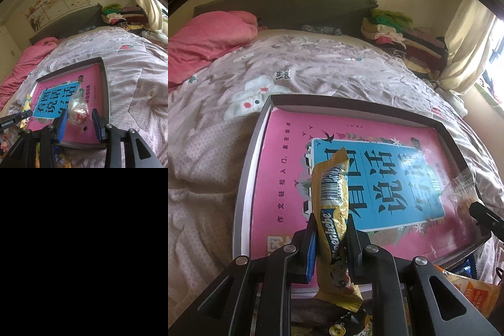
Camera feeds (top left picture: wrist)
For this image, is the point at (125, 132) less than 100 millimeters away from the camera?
yep
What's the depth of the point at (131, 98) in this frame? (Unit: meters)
0.133 meters
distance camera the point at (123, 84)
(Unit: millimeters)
157 millimeters
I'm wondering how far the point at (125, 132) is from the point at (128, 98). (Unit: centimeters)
8.8 centimeters
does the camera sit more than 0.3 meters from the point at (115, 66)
nope
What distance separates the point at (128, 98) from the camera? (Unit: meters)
0.136 meters
